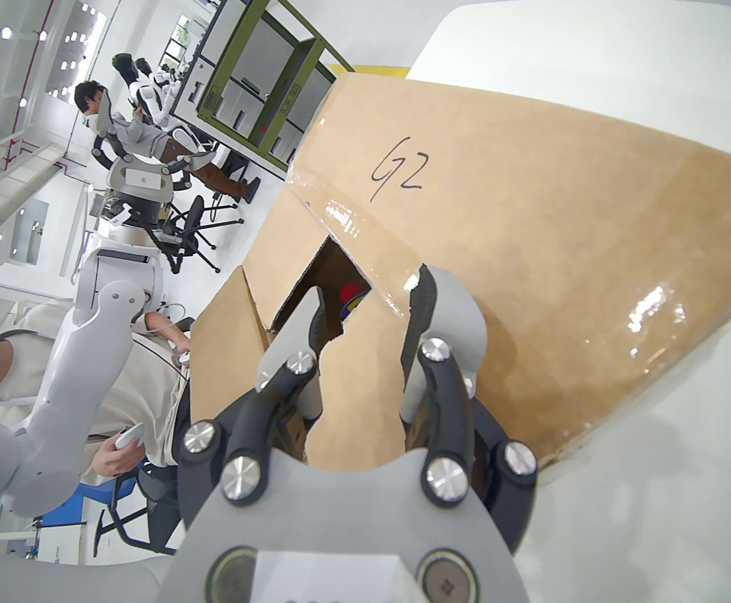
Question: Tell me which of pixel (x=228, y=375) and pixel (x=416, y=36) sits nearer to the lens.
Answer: Pixel (x=228, y=375)

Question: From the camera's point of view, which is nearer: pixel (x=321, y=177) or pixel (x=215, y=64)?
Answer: Pixel (x=321, y=177)

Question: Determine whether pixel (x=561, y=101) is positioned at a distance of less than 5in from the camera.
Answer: No

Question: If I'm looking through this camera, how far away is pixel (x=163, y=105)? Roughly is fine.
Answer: 90in

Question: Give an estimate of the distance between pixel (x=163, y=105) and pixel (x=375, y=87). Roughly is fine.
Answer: 119in

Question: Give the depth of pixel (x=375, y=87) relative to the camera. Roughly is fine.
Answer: 9in

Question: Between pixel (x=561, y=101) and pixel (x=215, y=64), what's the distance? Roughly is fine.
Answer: 70in

